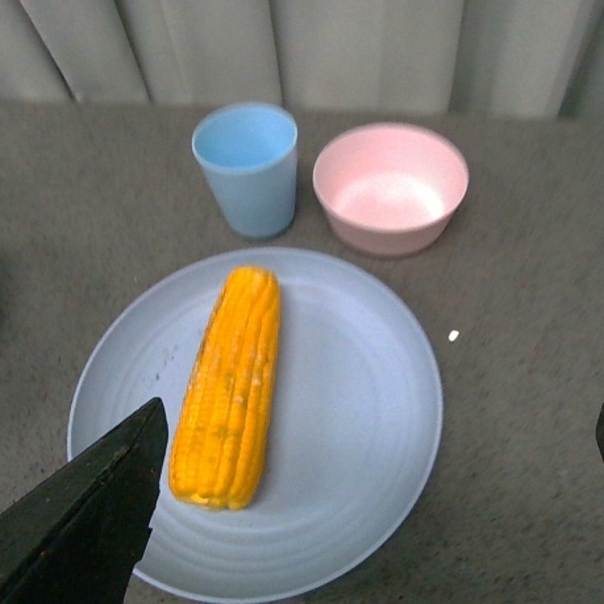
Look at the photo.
**Question:** The corn @ [216, 466] — real length?
A. 15.4 cm
B. 22.1 cm
**Answer:** A

**Question:** Edge to edge, how wide is the corn @ [216, 466]?
A. 2.3 cm
B. 6.9 cm
C. 4.8 cm
D. 3.3 cm
**Answer:** C

**Question:** The bowl @ [391, 182] — how wide is it in reality?
A. 1.3 cm
B. 5.6 cm
C. 2.7 cm
D. 11.7 cm
**Answer:** D

